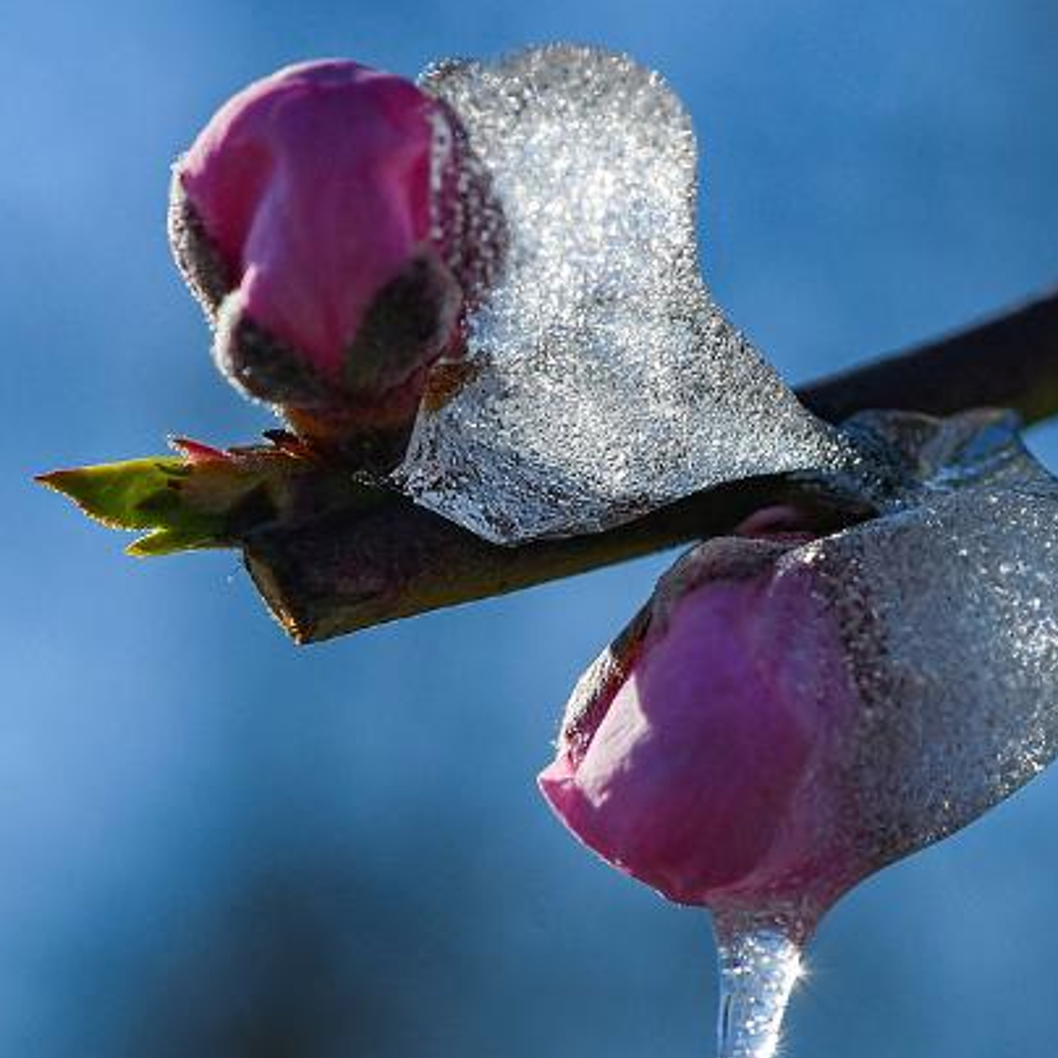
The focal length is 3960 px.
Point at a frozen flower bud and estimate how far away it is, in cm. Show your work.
Pixel: (326, 242)
Edges: (310, 64), (346, 430)
Apparent size = √((346 − 310)² + (430 − 64)²) = 368 px
True size ≈ 1.3 cm
Depth = focal length × true size / apparent size = 3960 × 1.3 / 368 = 14.0 cm
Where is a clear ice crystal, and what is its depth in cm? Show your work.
Pixel: (593, 318)
Edges: (561, 45), (608, 527)
Apparent size = √((608 − 561)² + (527 − 45)²) = 484 px
True size ≈ 1.8 cm
Depth = focal length × true size / apparent size = 3960 × 1.8 / 484 = 14.7 cm
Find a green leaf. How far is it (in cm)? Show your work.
Pixel: (187, 493)
Edges: (37, 480), (318, 467)
Apparent size = √((318 − 37)² + (480 − 467)²) = 281 px
True size ≈ 1.0 cm
Depth = focal length × true size / apparent size = 3960 × 1.0 / 281 = 14.1 cm
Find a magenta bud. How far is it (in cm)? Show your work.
Pixel: (718, 739)
Edges: (708, 907), (729, 540)
Apparent size = √((729 − 708)² + (907 − 540)²) = 368 px
True size ≈ 1.3 cm
Depth = focal length × true size / apparent size = 3960 × 1.3 / 368 = 14.0 cm
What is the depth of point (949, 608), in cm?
14.7
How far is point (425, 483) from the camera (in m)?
0.141
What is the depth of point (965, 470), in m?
0.149
